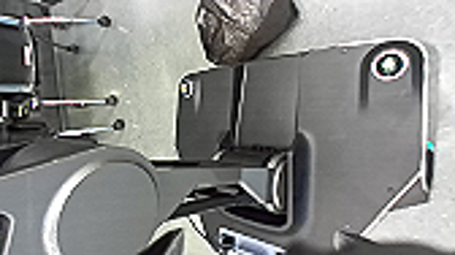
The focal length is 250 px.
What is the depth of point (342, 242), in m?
0.11
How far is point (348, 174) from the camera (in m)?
0.48
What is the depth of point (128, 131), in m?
1.51
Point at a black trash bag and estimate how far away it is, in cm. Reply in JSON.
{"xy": [239, 23], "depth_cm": 75.2}
